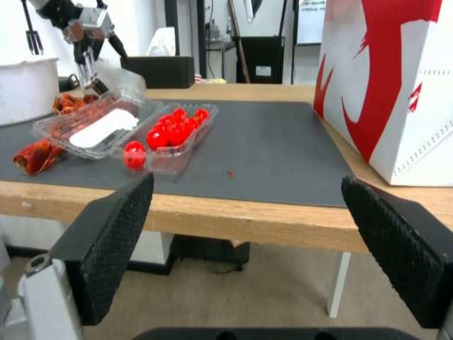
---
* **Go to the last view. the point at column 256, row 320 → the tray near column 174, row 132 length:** 86.2 cm
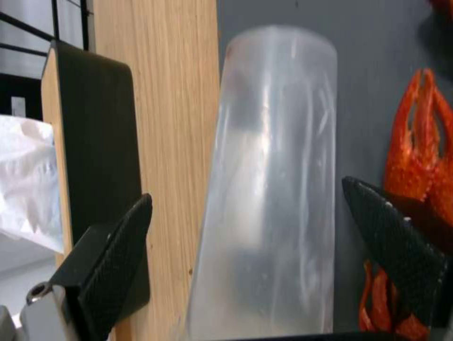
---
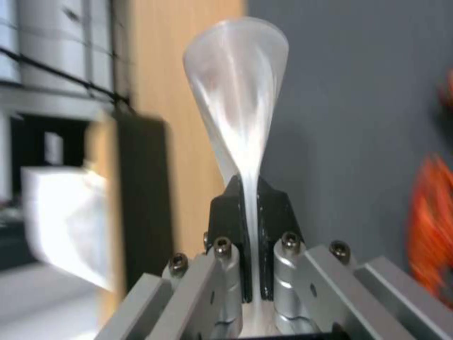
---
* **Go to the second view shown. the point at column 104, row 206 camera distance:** 26.9 cm
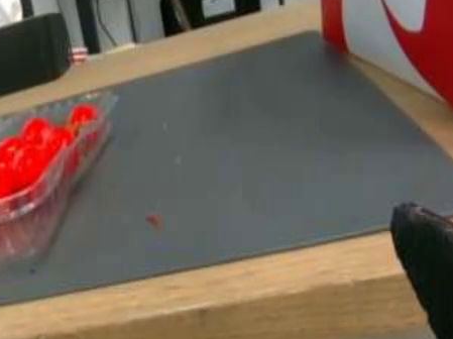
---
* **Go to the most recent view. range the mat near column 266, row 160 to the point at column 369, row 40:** 14.9 cm
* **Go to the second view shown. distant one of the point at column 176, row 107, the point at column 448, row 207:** the point at column 176, row 107
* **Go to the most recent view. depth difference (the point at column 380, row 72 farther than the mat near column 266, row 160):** 9.9 cm
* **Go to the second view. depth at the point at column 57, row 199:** 24.9 cm
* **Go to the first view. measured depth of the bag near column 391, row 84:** 25.3 cm
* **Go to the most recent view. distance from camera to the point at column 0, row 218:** 23.9 cm
